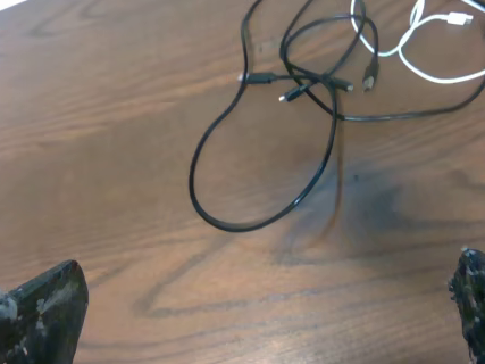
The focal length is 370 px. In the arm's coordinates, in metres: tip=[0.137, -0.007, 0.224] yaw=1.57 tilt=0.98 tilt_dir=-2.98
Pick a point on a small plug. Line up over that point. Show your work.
Small plug: at (293, 93)
Where the gripper would land: (329, 350)
Offset right in the image ≈ -0.016 m
Offset up in the image ≈ 0.250 m
Image right, in the arm's axes = (cos(yaw), sin(yaw)) = (cos(1.57), sin(1.57)) = (0.001, 1.000)
Image up, in the arm's axes = (-sin(yaw), cos(yaw)) = (-1.000, 0.001)
Move = offset right · image right + offset up · image up = -0.016 · (0.001, 1.000) + 0.250 · (-1.000, 0.001) = (-0.250, -0.016) m
Target = tip + move = (0.137, -0.007) + (-0.250, -0.016) = (-0.113, -0.023) m
Distance to move = √((-0.250)² + (-0.016)²) = 0.251 m
Lined up before the move (within 0.02 m)? 0.251 ≥ 0.02, so no
